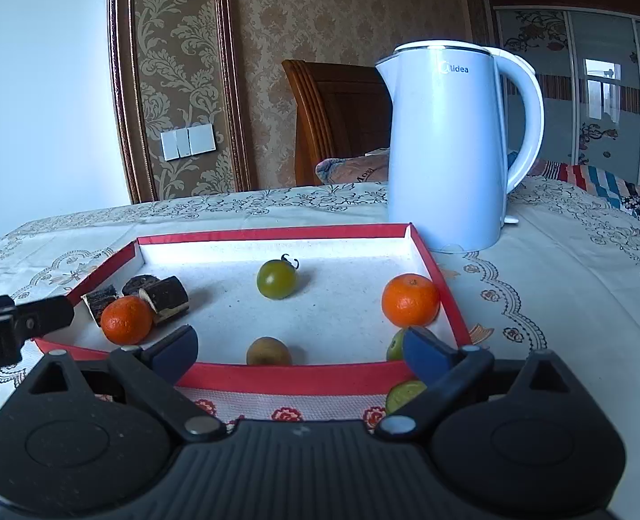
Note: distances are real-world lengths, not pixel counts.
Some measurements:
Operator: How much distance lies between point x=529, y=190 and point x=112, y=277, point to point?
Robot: ~696 millimeters
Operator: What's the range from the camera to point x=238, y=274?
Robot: ~332 millimeters
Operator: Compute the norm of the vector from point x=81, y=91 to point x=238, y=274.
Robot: ~864 millimeters
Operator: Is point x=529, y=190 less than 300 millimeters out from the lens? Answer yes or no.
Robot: no
